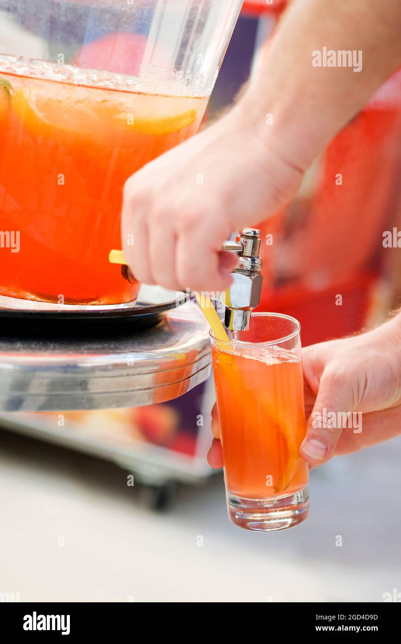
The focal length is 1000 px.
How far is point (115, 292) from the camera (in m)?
0.659
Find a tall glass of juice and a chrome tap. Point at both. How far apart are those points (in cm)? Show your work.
Tall glass of juice: pixel (262, 423), depth ≈ 69.4 cm
Chrome tap: pixel (243, 280), depth ≈ 60.8 cm
Offset in the image plane ≈ 9.7 cm
Depth offset = 69.4 − 60.8 = 8.6 cm
Total distance = √(offset in the image plane² + depth offset²) = √(9.7² + 8.6²) = 13.0 cm
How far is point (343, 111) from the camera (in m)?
0.541
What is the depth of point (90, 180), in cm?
61.8
